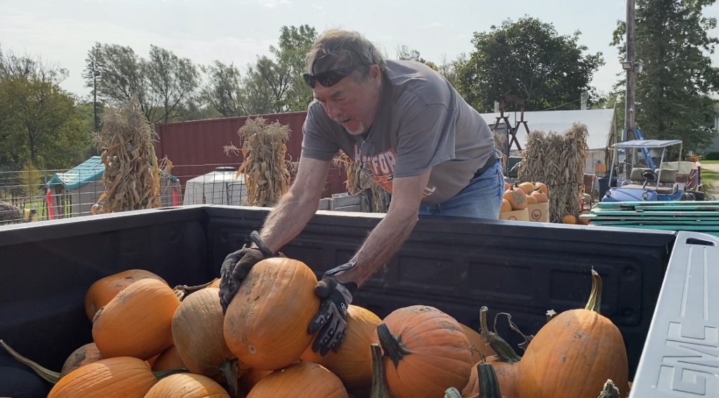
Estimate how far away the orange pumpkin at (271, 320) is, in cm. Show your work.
Endpoints: (272, 257), (272, 370)
Real size ≈ 32.4 cm
Size in the image = 370 - 257 = 113 px
Focal length ≈ 520 px
Distance = focal length · real size / size in the image = 520 · 32.4 / 113 = 149.1 cm
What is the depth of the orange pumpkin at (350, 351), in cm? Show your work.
Endpoints: (371, 311), (336, 375)
Real size ≈ 22.7 cm
Size in the image = √((371 - 336)² + (375 - 311)²) = 73 px
Distance = focal length · real size / size in the image = 520 · 22.7 / 73 = 161.7 cm
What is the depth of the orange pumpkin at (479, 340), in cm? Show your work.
Endpoints: (461, 323), (476, 361)
Real size ≈ 13.8 cm
Size in the image = √((476 - 461)² + (361 - 323)²) = 41 px
Distance = focal length · real size / size in the image = 520 · 13.8 / 41 = 175.0 cm
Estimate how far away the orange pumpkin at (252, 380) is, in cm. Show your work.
Endpoints: (243, 391), (267, 370)
Real size ≈ 10.5 cm
Size in the image = √((267 - 243)² + (391 - 370)²) = 32 px
Distance = focal length · real size / size in the image = 520 · 10.5 / 32 = 170.6 cm
